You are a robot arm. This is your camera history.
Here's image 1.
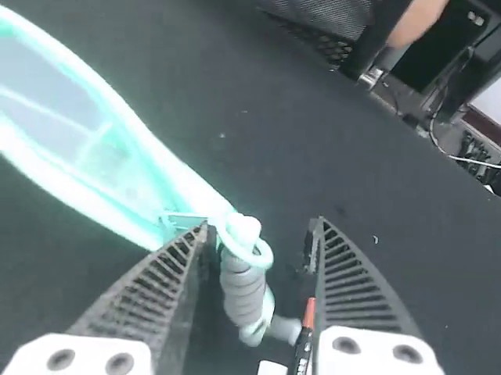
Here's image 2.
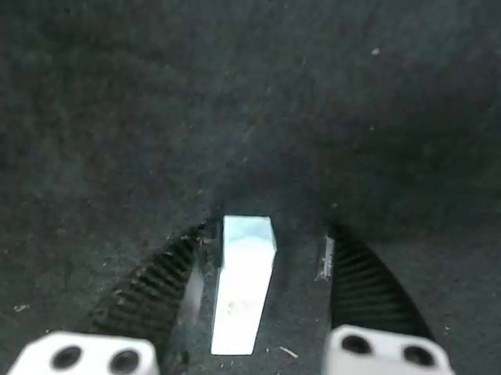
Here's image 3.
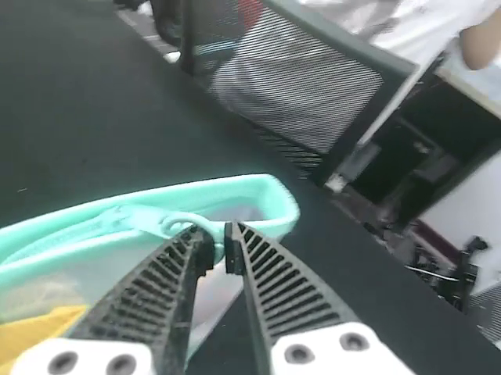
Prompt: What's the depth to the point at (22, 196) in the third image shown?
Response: 0.344 meters

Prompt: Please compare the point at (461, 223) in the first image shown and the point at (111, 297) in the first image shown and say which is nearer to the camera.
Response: The point at (111, 297) in the first image shown

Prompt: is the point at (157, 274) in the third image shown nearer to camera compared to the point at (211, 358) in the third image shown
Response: Yep

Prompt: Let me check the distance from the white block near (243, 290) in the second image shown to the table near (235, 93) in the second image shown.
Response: 0.067 meters

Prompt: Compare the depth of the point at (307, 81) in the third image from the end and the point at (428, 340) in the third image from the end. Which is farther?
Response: The point at (307, 81) in the third image from the end

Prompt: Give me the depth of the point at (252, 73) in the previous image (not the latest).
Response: 0.095 meters

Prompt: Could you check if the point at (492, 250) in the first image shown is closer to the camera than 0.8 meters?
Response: Yep

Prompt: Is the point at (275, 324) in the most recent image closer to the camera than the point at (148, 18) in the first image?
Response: Yep

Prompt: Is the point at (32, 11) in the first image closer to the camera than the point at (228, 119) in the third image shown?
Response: Yep

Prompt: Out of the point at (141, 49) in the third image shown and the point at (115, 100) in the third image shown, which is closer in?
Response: The point at (115, 100) in the third image shown

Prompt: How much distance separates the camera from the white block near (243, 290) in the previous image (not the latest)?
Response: 0.123 meters

